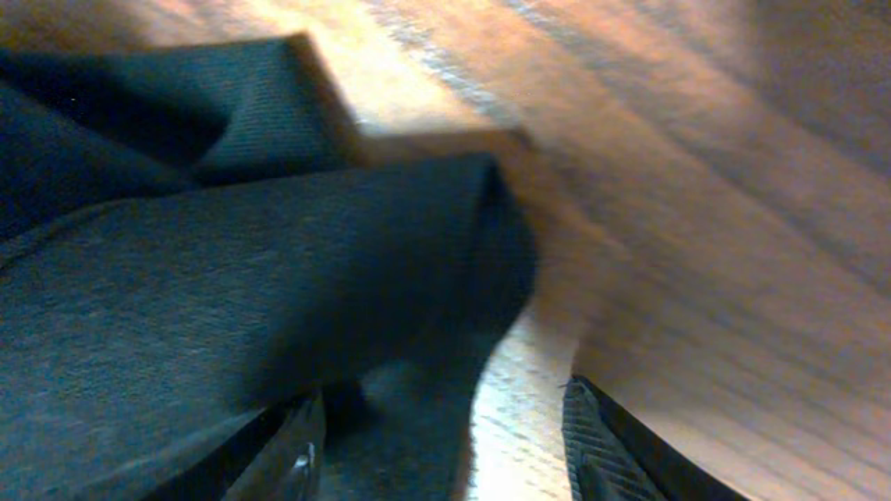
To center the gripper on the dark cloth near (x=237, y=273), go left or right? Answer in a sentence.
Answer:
To center on the dark cloth near (x=237, y=273), the arm must translate left.
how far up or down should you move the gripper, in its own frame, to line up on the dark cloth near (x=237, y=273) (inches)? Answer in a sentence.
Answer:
Relative to where the jaws point in the wrist view, the dark cloth near (x=237, y=273) is 1.2 inches up.
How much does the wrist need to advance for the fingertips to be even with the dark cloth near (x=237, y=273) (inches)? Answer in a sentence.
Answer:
The dark cloth near (x=237, y=273) lies ahead of the gripper tips, along the gripper axis, by 0.2 inches.
